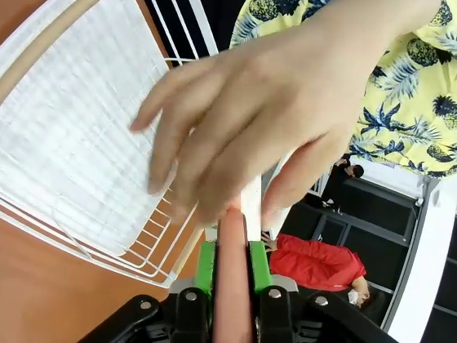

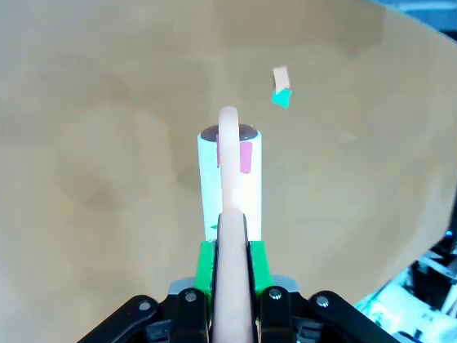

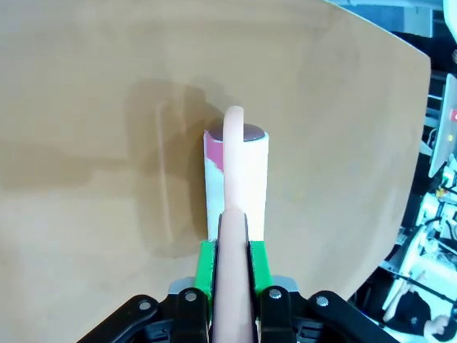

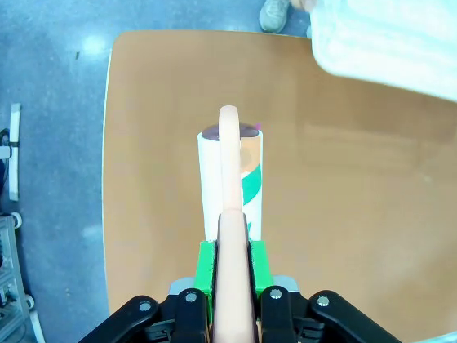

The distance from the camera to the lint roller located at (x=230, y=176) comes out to 15.9 centimetres.
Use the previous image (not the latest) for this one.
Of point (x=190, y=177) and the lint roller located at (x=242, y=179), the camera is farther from point (x=190, y=177).
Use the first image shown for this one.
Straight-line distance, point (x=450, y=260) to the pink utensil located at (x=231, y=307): 526.4 centimetres.
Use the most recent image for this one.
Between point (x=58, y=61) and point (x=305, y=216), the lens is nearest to point (x=305, y=216).
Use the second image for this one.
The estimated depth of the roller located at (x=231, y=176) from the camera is 15.7 centimetres.
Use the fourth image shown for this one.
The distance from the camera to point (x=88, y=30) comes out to 131.1 centimetres.
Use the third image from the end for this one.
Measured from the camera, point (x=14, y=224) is 22.6 centimetres away.
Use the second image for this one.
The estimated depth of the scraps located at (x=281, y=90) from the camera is 33.2 centimetres.
